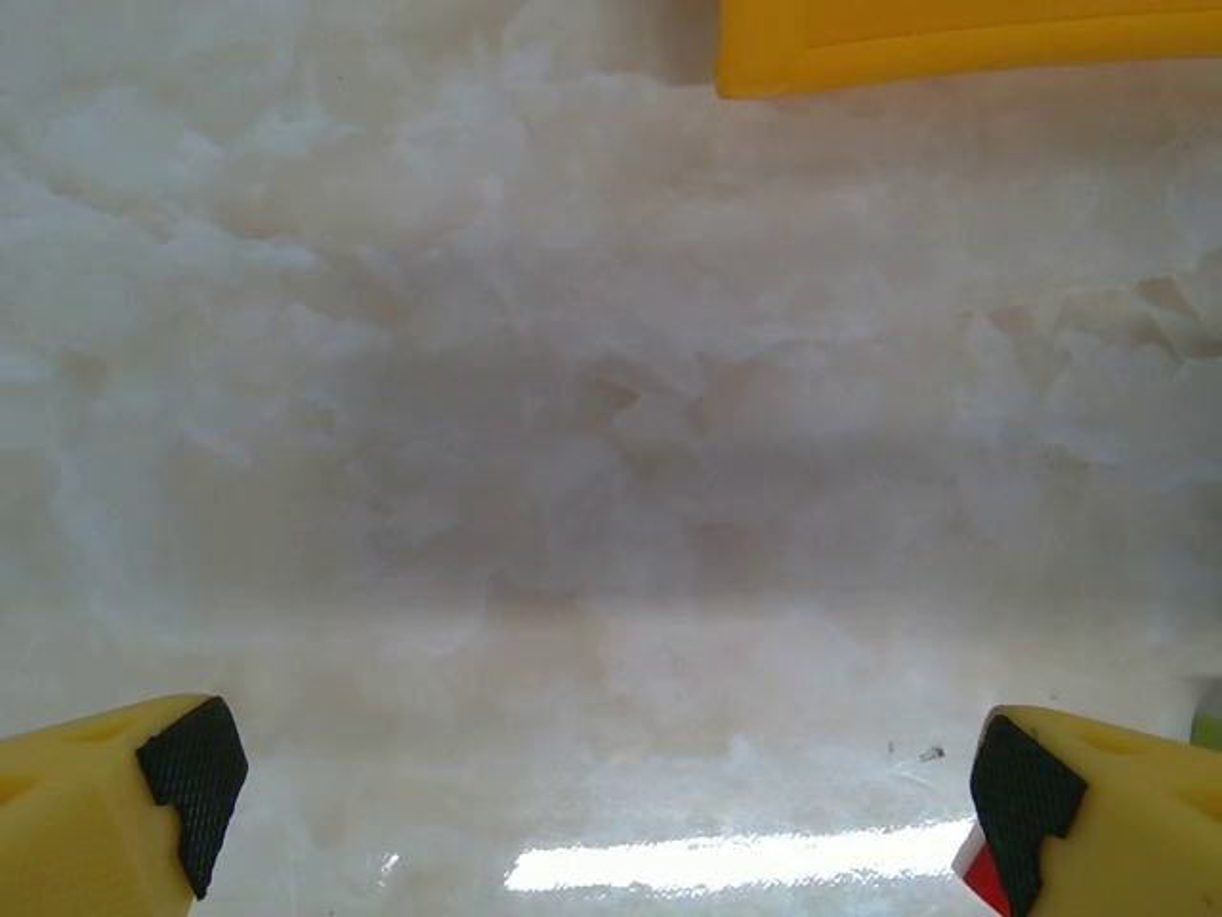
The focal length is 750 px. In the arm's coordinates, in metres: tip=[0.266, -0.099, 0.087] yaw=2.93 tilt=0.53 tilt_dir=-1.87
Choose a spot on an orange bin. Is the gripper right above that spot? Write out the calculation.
Orange bin: pixel (955, 39)
Spot straight below the gripper: (586, 641)
Gap right in the image: about 0.069 m
Gap up in the image: about 0.120 m
Image right, in the arm's axes = (cos(yaw), sin(yaw)) = (cos(2.93), sin(2.93)) = (-0.978, 0.210)
Image up, in the arm's axes = (-sin(yaw), cos(yaw)) = (-0.210, -0.978)
Move = gap right * image right + gap up * image up = 0.069 * (-0.978, 0.210) + 0.120 * (-0.210, -0.978) = (-0.093, -0.103) m
Goal = tip + move = (0.266, -0.099) + (-0.093, -0.103) = (0.173, -0.202) m
Length of the move = sqrt((-0.093)^2 + (-0.103)^2) = 0.139 m
Lined up (within 0.02 m)? 0.139 >= 0.02, so no
